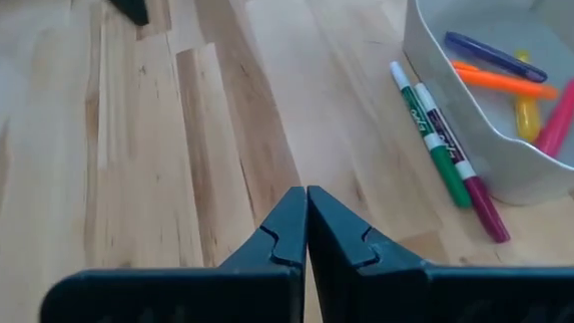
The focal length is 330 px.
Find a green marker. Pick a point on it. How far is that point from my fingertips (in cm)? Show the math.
Where the fingertips would meet: pixel (309, 198), depth ≈ 10.9 cm
Green marker: pixel (437, 148), depth ≈ 24.8 cm
Forward = object depth − fingertip depth = 24.8 − 10.9 = 13.9 cm
Right of the fingertips ≈ 11.1 cm
Down from the fingertips ≈ -1.4 cm
Distance = √(forward² + right² + down²) = √(13.9² + 11.1² + (-1.4)²) = 17.8 cm
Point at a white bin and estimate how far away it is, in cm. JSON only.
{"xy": [515, 3], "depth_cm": 29.5}
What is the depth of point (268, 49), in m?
0.34
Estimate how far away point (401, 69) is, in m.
0.29
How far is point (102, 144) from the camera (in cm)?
31.3
